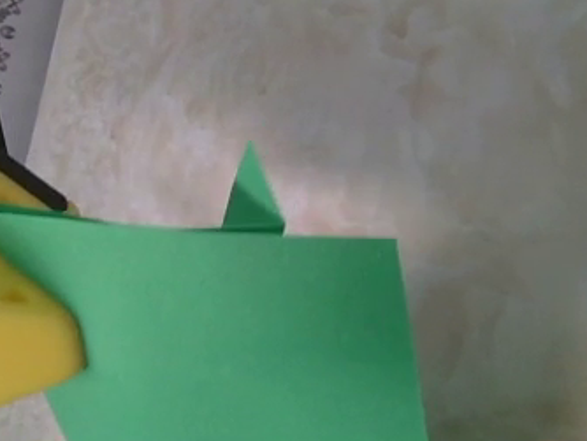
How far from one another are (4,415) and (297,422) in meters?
0.531

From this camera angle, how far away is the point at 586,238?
152 millimetres

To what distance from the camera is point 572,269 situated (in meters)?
0.153

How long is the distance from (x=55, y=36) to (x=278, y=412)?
68.2 centimetres

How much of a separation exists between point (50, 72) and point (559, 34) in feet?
1.938

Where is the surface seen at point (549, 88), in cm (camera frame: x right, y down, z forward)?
(6.2, -3.2, 16.7)

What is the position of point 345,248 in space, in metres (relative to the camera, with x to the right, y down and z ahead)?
(0.007, 0.004, 0.096)

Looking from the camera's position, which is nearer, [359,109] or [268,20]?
[359,109]

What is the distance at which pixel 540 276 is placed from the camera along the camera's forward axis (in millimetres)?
160

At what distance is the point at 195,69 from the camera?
1.173 feet

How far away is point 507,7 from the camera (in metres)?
0.183

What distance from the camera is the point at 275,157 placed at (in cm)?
27.2

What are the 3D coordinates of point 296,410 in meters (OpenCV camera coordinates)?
(0.000, 0.031, 0.114)

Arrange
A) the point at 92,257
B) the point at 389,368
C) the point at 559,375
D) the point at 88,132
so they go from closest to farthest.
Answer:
the point at 389,368
the point at 92,257
the point at 559,375
the point at 88,132

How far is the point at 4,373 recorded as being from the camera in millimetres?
132

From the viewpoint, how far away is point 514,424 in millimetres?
159

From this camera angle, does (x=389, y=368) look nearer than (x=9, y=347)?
Yes

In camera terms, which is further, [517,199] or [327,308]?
[517,199]

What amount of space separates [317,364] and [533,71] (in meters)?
0.104

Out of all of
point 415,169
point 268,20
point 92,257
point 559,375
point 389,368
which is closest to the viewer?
point 389,368

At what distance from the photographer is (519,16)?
17.9cm

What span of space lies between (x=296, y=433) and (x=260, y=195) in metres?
0.040
